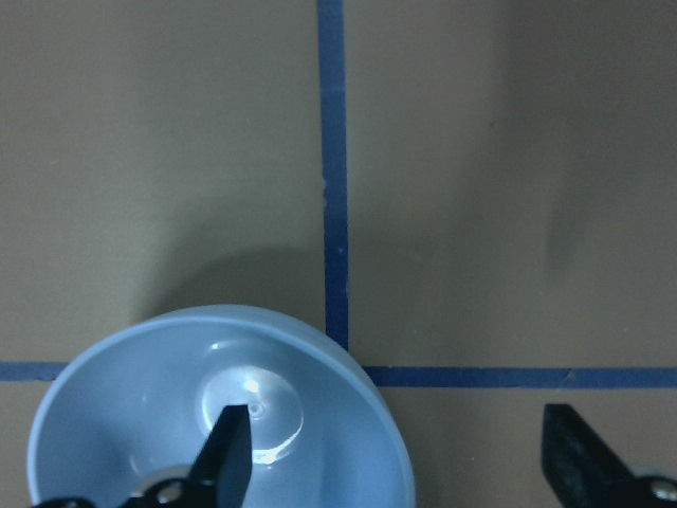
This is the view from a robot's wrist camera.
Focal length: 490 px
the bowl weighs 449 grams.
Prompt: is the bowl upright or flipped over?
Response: upright

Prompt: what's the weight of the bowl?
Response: 449 grams

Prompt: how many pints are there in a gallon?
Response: 8 pints

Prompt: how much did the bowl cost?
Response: i can't tell what it cost from a photo.

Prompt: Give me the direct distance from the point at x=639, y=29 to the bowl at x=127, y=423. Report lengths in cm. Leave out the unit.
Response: 25.7

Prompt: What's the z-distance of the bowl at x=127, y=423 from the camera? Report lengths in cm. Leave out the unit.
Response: 20.8

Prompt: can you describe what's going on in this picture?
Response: a pale blue, shiny bowl sits on a greyish-tan surface marked with dark blue lines that meet in a t shape. two dark gripper fingers poke in from the bottom edge, one of them over the bowl. the lighting is fairly dim, with soft shadows on the surface.

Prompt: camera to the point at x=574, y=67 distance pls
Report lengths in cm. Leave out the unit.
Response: 18.7

